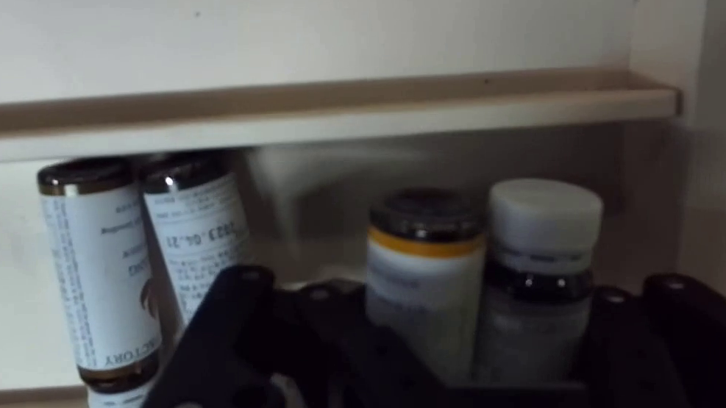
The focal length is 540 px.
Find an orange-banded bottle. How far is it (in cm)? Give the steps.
Pixel: (426, 221)
Edge pixels: (366, 280), (479, 289)
Apparent span = √((479 − 366)² + (289 − 280)²) = 113 px
True span ≈ 2.5 cm
Depth = focal length × true span / apparent span = 540 × 2.5 / 113 = 11.9 cm
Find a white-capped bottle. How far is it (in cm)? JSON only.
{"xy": [90, 195], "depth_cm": 13.6}
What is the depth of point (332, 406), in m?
0.102
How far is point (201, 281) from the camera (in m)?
0.142
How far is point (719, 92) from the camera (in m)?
0.129
